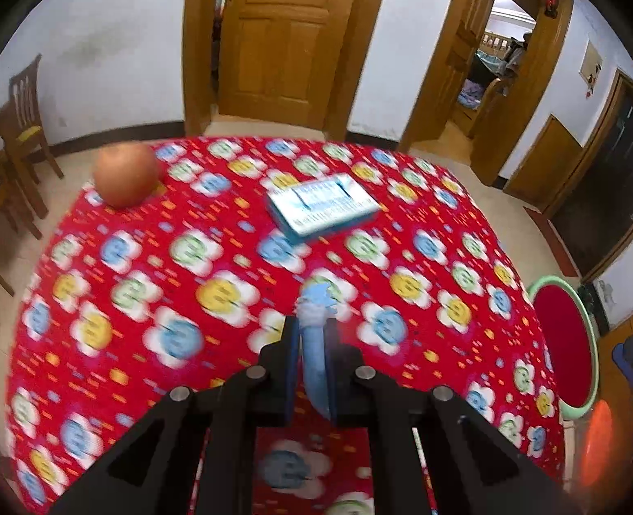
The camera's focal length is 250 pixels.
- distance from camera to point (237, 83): 1.323 m
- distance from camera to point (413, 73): 1.038 m
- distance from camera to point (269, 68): 1.234 m
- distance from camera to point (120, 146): 0.173 m
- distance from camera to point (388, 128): 1.349 m
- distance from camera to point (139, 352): 0.126 m
